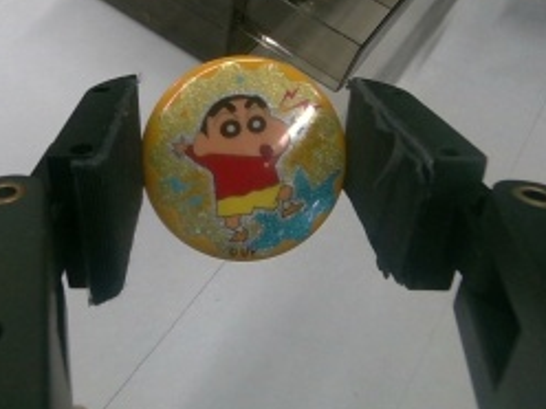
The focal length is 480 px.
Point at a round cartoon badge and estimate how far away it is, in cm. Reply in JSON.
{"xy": [245, 133], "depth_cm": 8.9}
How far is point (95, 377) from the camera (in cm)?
19.3
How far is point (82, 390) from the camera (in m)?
0.189
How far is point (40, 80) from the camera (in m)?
0.278
